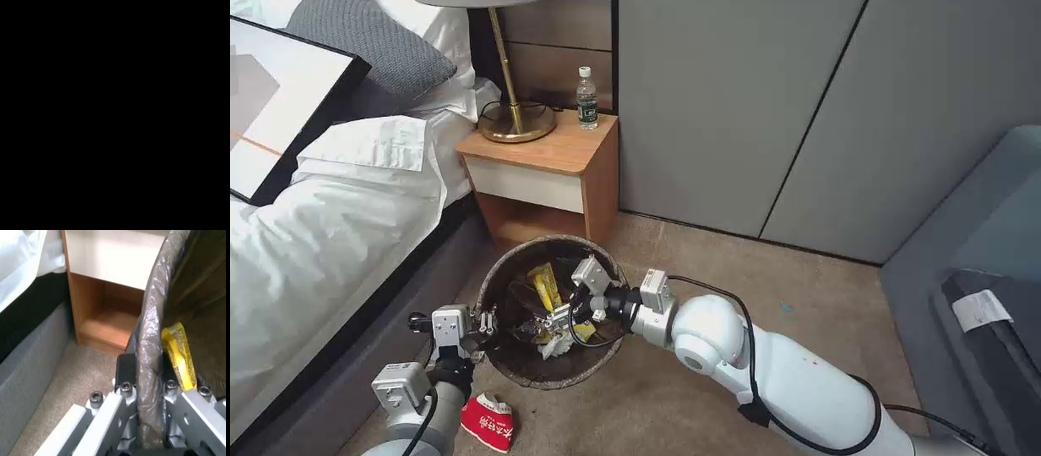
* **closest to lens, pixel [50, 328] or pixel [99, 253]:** pixel [99, 253]
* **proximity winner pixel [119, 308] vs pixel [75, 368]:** pixel [75, 368]
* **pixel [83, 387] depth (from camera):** 63.6 cm
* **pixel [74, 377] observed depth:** 66.6 cm
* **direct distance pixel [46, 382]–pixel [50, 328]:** 16.2 cm
